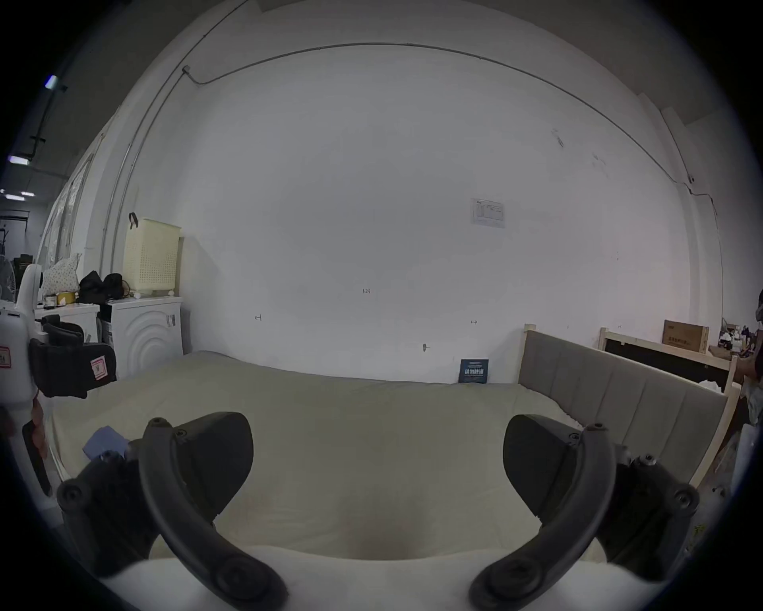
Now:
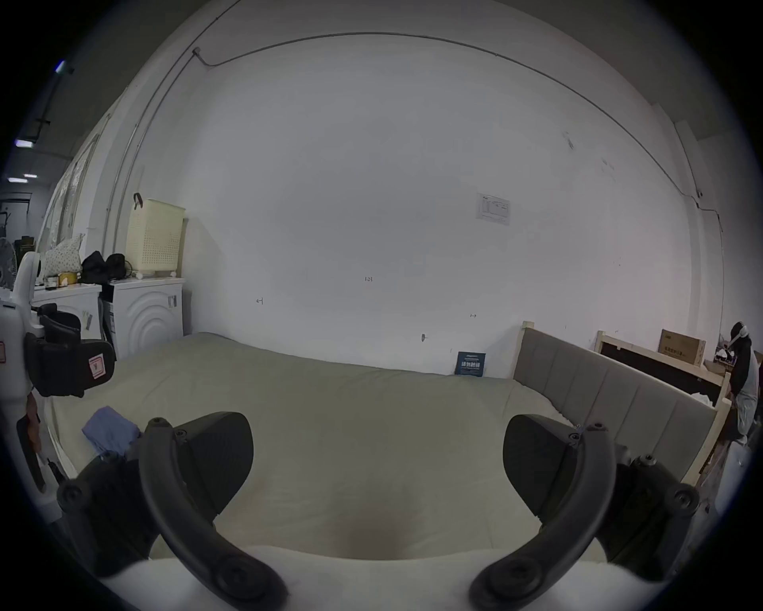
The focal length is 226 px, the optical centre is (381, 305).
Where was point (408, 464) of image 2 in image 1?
[414, 477]
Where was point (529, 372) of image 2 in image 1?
[533, 375]
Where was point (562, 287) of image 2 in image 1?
[561, 287]
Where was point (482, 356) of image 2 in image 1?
[485, 362]
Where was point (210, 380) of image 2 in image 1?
[211, 399]
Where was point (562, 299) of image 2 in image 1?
[563, 299]
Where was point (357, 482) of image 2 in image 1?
[362, 497]
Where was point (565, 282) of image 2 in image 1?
[564, 281]
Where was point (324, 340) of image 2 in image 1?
[325, 354]
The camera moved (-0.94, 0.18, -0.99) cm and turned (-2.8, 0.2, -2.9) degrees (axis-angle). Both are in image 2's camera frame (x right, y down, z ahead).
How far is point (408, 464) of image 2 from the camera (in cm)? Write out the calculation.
Match in image 1: (414, 477)
Lens distortion: too large to triangulate
Depth ≈ 49.6 cm
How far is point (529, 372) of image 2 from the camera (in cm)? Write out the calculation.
Match in image 1: (533, 375)
Lens distortion: too large to triangulate
Depth ≈ 99.3 cm
